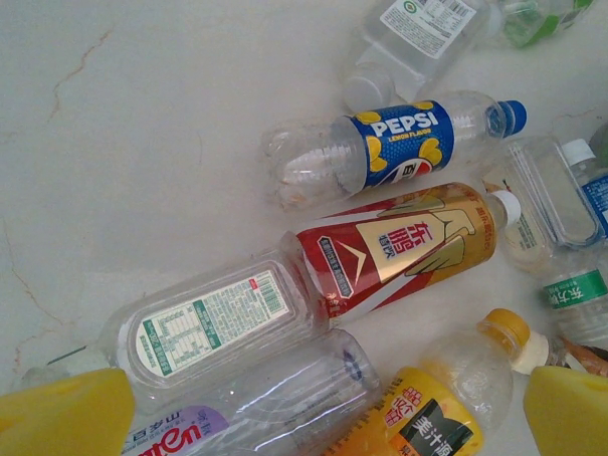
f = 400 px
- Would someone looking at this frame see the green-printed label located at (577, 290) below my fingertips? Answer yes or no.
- No.
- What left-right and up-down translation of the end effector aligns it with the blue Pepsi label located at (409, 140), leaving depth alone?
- 2.3 inches right and 0.6 inches up.
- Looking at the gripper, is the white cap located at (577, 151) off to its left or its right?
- Right!
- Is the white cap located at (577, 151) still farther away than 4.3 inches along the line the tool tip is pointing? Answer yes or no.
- yes
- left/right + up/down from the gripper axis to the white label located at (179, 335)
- Aligning the claw with the white label located at (179, 335) in the end effector's frame takes 2.9 inches left and 2.3 inches down.
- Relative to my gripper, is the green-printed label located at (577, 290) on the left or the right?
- Easy: right.
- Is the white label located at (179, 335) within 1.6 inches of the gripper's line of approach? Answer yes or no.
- no
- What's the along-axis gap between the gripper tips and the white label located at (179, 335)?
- 3.5 inches along the approach axis.
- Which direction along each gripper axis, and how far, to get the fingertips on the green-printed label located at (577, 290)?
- Move the gripper 7.4 inches right, 3.5 inches down and 7.1 inches forward.
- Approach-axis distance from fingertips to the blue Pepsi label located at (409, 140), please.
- 8.4 inches forward.
